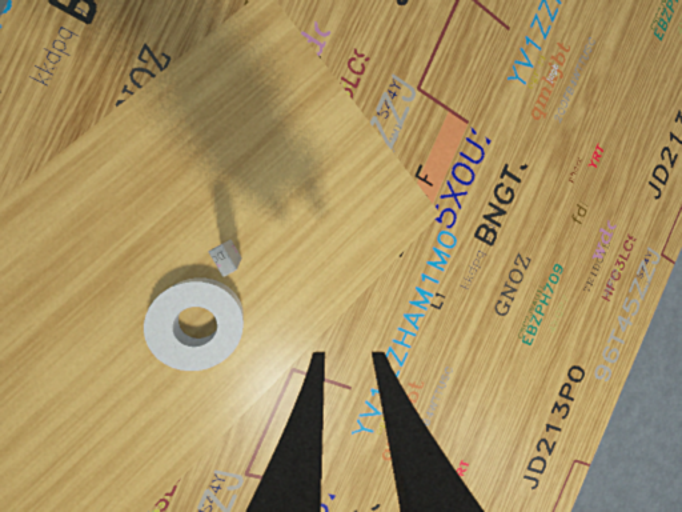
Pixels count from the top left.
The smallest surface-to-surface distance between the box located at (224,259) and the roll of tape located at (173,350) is 0.018 meters.
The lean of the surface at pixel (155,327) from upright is 90°.
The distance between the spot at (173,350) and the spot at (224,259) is 0.101 meters.
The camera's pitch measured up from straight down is 16°.
